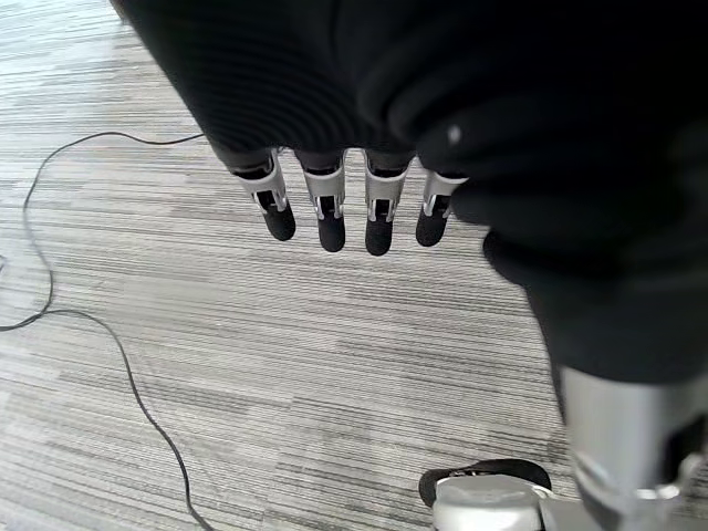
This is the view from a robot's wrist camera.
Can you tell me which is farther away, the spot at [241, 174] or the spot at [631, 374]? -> The more distant is the spot at [241, 174].
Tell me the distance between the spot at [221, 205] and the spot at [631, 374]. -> The distance is about 0.921 metres.
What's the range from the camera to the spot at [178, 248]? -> Estimated at 0.842 metres.
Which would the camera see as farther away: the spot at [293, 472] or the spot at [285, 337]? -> The spot at [285, 337] is deeper.
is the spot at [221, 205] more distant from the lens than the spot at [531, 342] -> Yes.
